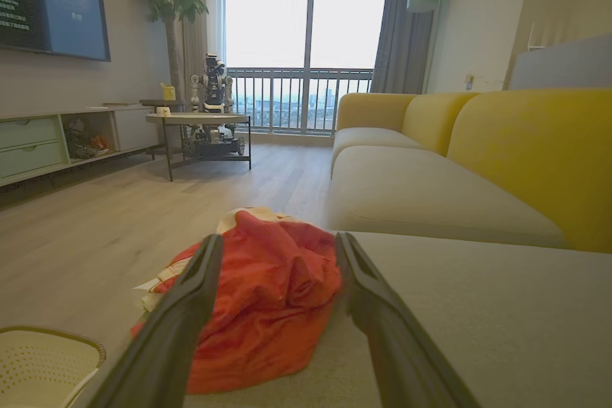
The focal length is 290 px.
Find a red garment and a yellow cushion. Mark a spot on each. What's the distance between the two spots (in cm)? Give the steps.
Red garment: pixel (280, 279), depth ~ 26.2 cm
Yellow cushion: pixel (555, 142), depth ~ 78.8 cm
Gap in the image plane ~ 83.7 cm
Depth gap = 78.8 - 26.2 = 52.6 cm
Distance = sqrt(gap in the image plane**2 + depth gap**2) = sqrt(83.7**2 + 52.6**2) = 98.9 cm
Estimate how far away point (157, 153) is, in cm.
308.7
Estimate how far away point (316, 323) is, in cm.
29.1
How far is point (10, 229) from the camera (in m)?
1.369
